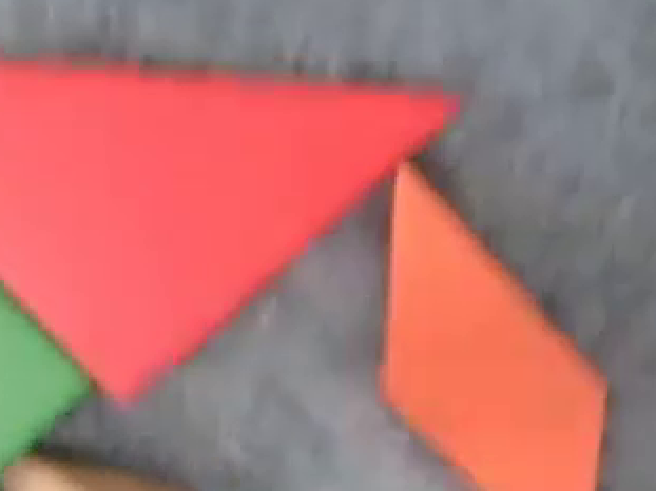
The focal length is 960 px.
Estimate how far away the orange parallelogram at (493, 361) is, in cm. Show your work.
Real span ≈ 2.8 cm
Edges: (415, 431), (544, 316)
Apparent span = √((544 - 415)² + (431 - 316)²) = 173 px
Distance from the camera = focal length × real span / apparent span = 960 × 2.8 / 173 = 15.5 cm
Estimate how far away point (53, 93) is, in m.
0.14
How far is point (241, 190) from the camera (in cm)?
14.9
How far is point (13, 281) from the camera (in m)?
0.15
